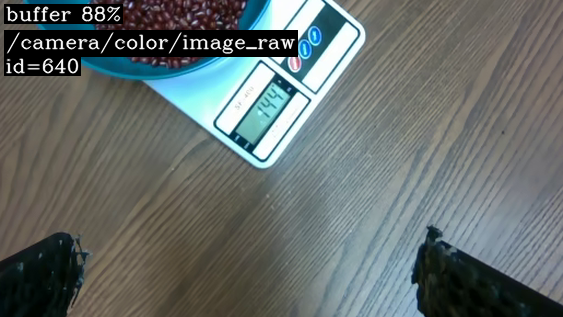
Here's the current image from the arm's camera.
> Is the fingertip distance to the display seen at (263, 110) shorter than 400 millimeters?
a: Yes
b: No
a
